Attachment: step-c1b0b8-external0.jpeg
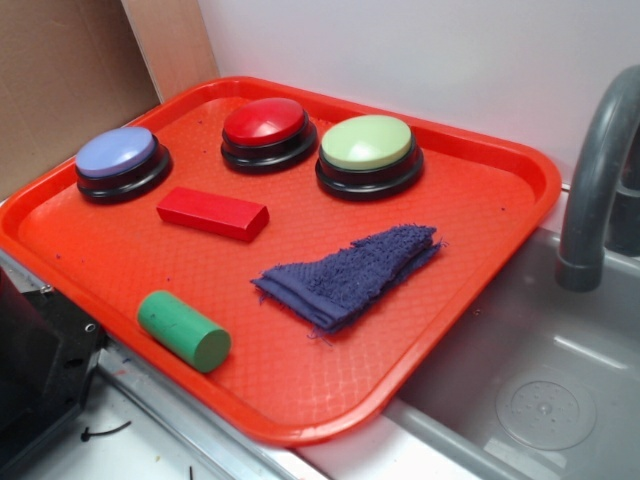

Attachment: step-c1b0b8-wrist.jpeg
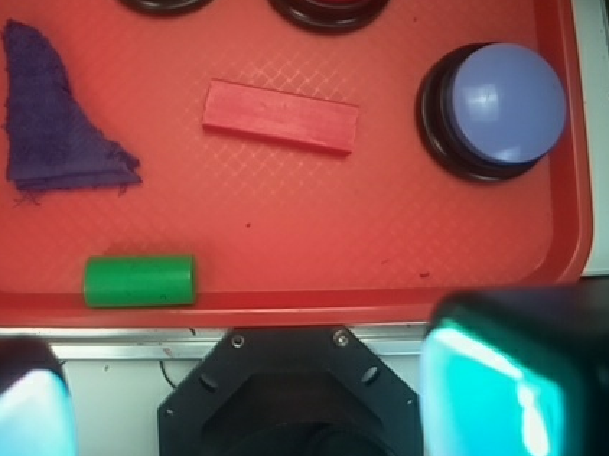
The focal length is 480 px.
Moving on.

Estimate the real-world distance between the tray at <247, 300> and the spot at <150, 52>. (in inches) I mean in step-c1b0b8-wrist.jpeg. roughly 6.5 in
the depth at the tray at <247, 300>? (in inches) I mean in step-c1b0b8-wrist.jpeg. roughly 11.2 in
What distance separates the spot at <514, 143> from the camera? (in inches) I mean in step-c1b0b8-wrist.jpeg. roughly 10.8 in
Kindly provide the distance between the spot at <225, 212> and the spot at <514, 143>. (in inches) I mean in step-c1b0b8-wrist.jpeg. roughly 6.7 in
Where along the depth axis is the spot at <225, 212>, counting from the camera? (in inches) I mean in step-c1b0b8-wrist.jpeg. roughly 11.4 in
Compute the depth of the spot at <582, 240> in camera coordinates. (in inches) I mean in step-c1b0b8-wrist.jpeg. roughly 12.1 in
